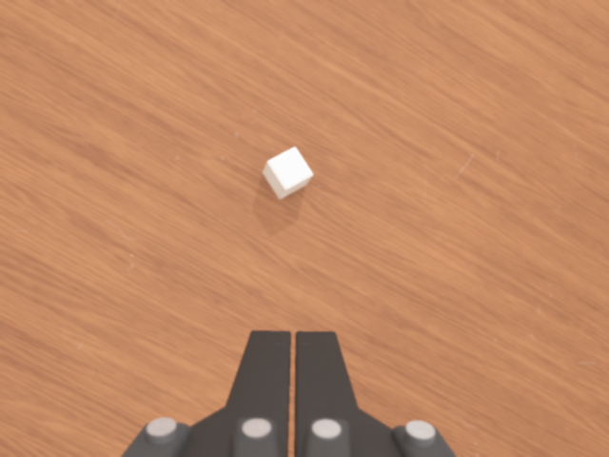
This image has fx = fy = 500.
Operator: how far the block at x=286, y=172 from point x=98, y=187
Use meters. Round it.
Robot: 0.14 meters
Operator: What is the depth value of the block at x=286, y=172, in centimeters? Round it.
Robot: 39 centimeters
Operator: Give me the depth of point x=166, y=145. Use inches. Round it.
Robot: 16 inches
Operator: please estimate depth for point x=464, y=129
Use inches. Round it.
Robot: 19 inches
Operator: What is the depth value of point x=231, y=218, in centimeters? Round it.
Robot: 40 centimeters
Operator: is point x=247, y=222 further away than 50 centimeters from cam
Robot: nope
